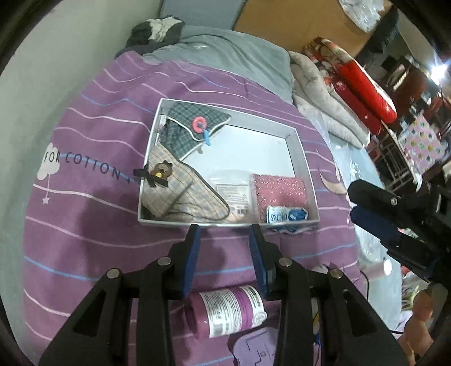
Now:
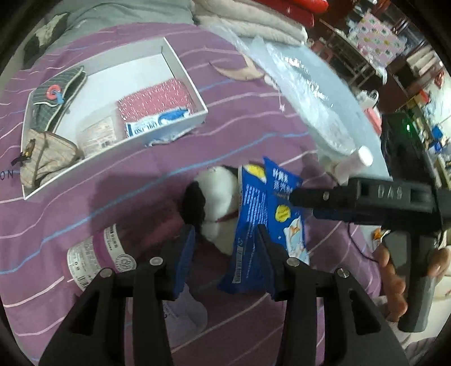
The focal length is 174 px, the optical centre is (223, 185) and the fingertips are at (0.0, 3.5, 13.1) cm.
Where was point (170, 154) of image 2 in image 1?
[291, 244]
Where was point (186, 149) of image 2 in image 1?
[300, 243]
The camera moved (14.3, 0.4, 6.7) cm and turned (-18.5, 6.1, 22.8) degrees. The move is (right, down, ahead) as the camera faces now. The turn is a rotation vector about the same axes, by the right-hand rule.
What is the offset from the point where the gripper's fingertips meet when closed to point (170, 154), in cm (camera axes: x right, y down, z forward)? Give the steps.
Same point in image 1: (291, 244)
Lens distortion: too large to triangulate
Depth ≈ 18.8 cm
Right of the camera ≈ -6.0 cm
Down from the camera ≈ -3.5 cm
Offset = (right, down, depth) - fingertips = (-6.0, -3.5, 18.8) - (0.0, 3.5, 13.1) = (-6.0, -7.0, 5.7) cm
Would closing now pinch that exact spot? no
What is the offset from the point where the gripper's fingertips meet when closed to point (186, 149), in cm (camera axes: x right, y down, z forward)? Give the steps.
Same point in image 1: (300, 243)
Lens distortion: too large to triangulate
Depth ≈ 19.6 cm
Right of the camera ≈ -4.4 cm
Down from the camera ≈ -4.2 cm
Offset = (right, down, depth) - fingertips = (-4.4, -4.2, 19.6) - (0.0, 3.5, 13.1) = (-4.4, -7.7, 6.5) cm
Would closing now pinch that exact spot? no
